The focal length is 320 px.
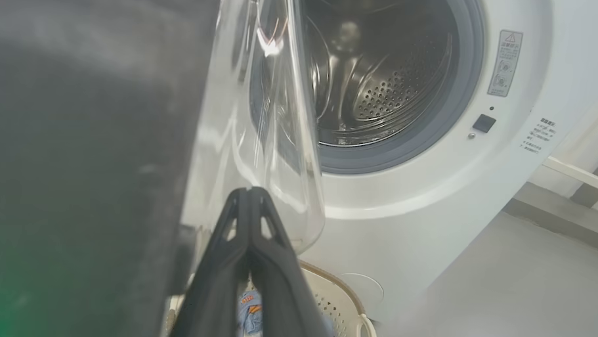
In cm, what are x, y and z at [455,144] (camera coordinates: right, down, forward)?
(21.9, -3.5, 48.6)

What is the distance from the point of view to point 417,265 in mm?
597

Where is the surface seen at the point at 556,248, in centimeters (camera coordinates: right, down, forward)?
(89.1, 27.5, 124.1)

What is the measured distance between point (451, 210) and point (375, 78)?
0.232m

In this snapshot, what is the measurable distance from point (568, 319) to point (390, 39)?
96.8 cm

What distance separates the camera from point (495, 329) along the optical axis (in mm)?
822

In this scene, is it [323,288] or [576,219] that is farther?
[576,219]

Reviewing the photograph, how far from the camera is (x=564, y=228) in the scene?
136.8 cm

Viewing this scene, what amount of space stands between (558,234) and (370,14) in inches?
53.38

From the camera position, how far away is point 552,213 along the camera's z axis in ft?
4.436

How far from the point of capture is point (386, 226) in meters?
0.558

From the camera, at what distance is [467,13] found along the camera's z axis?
385 mm

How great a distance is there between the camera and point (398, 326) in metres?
0.725

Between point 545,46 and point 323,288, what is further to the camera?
point 323,288

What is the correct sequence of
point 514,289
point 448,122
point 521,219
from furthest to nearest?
1. point 521,219
2. point 514,289
3. point 448,122

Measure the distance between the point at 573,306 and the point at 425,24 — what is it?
1018 millimetres

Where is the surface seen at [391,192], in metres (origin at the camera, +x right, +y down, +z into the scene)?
(0.143, 0.036, 0.538)

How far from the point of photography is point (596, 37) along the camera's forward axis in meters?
0.380

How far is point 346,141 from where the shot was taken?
20.52 inches

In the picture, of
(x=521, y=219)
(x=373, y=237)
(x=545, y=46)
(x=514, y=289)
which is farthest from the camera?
(x=521, y=219)

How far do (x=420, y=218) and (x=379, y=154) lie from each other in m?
0.124

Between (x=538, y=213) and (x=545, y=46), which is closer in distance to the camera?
(x=545, y=46)

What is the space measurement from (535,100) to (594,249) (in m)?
1.279
